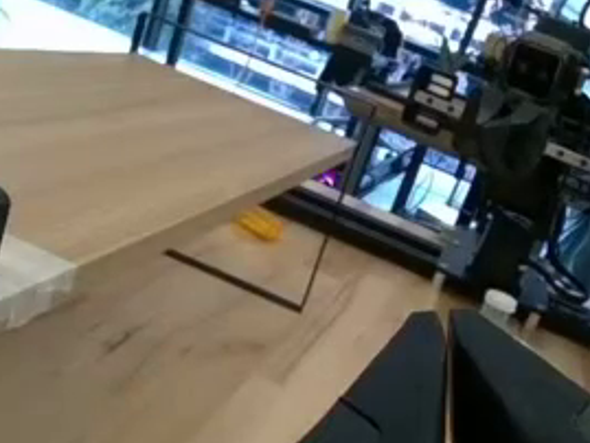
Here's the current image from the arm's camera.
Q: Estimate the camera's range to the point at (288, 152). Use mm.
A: Around 445 millimetres
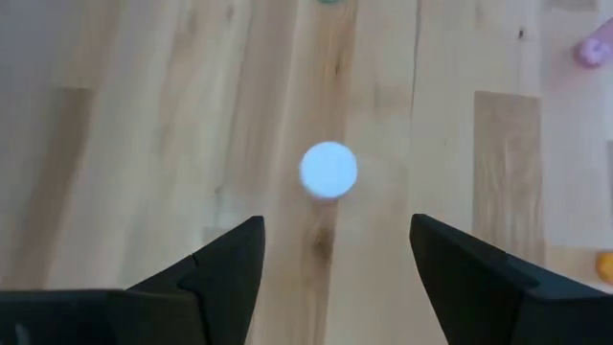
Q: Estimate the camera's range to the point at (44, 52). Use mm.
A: Around 225 millimetres
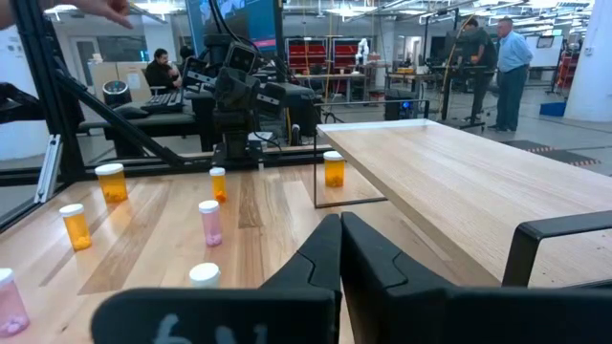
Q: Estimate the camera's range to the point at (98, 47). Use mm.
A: Around 3452 millimetres
